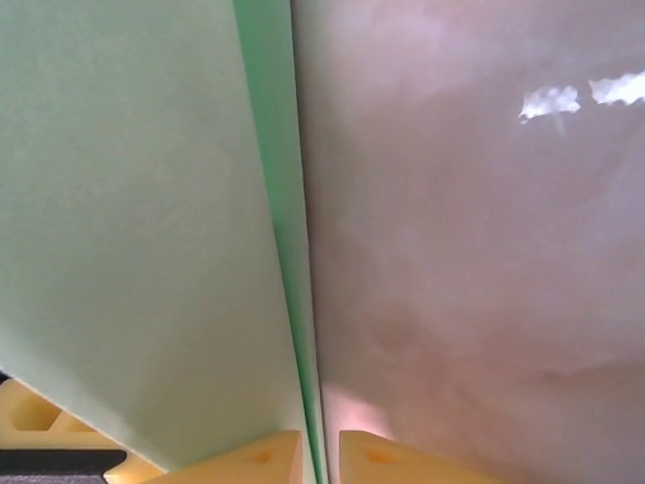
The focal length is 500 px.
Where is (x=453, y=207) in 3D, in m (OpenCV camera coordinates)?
(0.018, -0.005, 0.068)

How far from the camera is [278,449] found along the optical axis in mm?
79

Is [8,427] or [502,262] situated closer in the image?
[502,262]

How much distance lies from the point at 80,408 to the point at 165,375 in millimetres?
12

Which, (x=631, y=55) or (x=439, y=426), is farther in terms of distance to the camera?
(x=439, y=426)

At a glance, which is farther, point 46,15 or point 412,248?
point 412,248

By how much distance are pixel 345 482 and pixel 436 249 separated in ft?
0.119

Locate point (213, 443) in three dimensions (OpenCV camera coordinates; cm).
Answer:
(-1.9, 3.5, 8.5)

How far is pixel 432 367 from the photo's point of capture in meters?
0.080

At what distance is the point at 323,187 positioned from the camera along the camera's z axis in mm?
85

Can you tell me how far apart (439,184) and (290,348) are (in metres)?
0.042

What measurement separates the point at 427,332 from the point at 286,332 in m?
0.026

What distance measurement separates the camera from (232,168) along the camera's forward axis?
0.248 feet

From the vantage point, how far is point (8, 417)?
0.095 metres

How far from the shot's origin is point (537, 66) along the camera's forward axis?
0.054m

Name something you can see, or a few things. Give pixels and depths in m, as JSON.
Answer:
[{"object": "paper", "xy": [103, 183], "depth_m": 0.062}]

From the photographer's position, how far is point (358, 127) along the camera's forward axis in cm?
7.6

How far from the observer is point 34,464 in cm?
8.5
